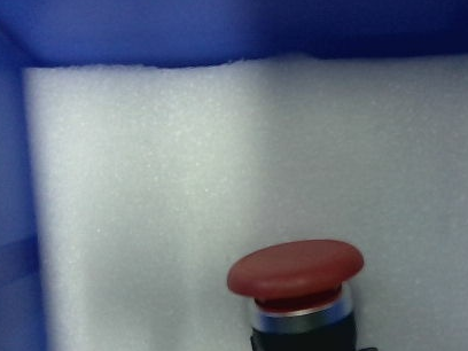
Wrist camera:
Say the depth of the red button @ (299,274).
139 mm
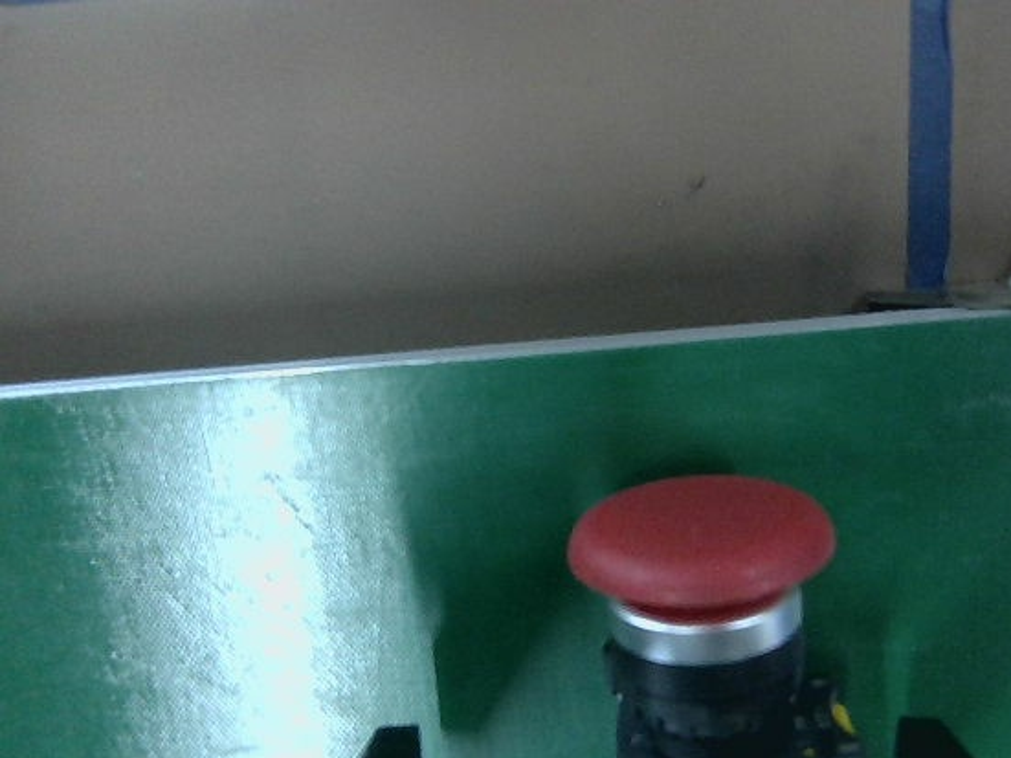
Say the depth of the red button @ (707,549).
127 mm
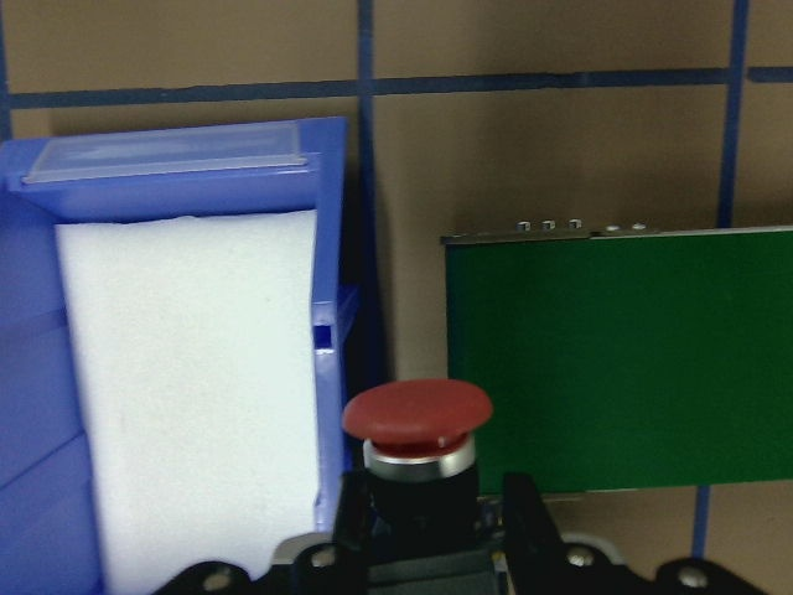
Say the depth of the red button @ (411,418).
148 mm
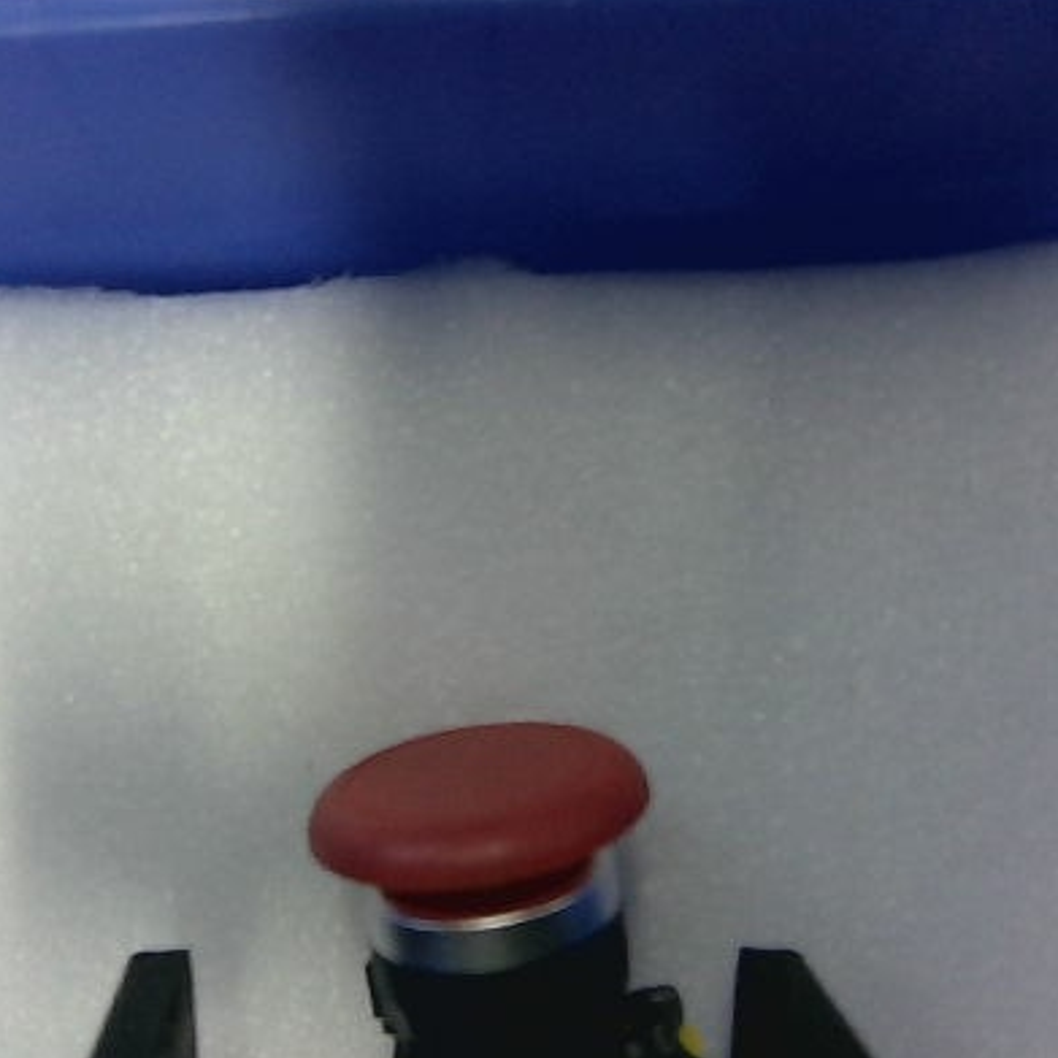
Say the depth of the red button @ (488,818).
132 mm
